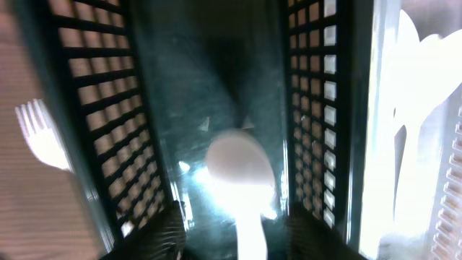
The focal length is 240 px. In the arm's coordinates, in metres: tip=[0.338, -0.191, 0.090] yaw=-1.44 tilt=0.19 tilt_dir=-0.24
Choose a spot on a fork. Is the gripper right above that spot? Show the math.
Fork: at (42, 137)
Spot straight below the gripper: (223, 140)
Offset right in the picture ≈ -0.140 m
Offset up in the picture ≈ 0.002 m
Picture right, in the arm's axes = (cos(yaw), sin(yaw)) = (cos(-1.44), sin(-1.44)) = (0.130, -0.991)
Picture up, in the arm's axes = (-sin(yaw), cos(yaw)) = (0.991, 0.130)
Move = offset right × picture right + offset up × picture up = -0.140 × (0.130, -0.991) + 0.002 × (0.991, 0.130) = (-0.016, 0.139) m
Goal = tip + move = (0.338, -0.191) + (-0.016, 0.139) = (0.322, -0.052) m
Distance to move = √((-0.016)² + 0.139²) = 0.140 m
Lined up (within 0.02 m)? 0.140 ≥ 0.02, so no
